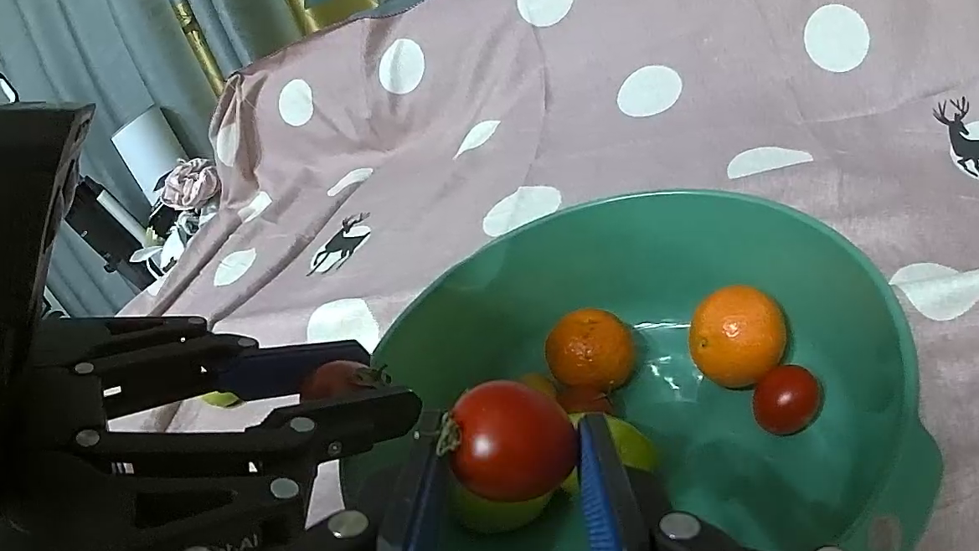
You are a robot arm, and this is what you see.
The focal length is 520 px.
Assuming the bigger tomato @ (517, 448) and the bright red tomato @ (787, 399) were identical in real size, which would cover more pixels, the bright red tomato @ (787, 399) or the bigger tomato @ (517, 448)?
the bigger tomato
Should the photographer's focus distance for the bigger tomato @ (517, 448) be set farther or nearer compared with that for the bright red tomato @ (787, 399)?
nearer
Which direction, left or right, in the image should the bigger tomato @ (517, 448) be carried to place it onto the bright red tomato @ (787, 399)?
right
Which should a helper touch first if told to work through the objects from right to left in this photo, the bigger tomato @ (517, 448) or the bright red tomato @ (787, 399)?
the bright red tomato
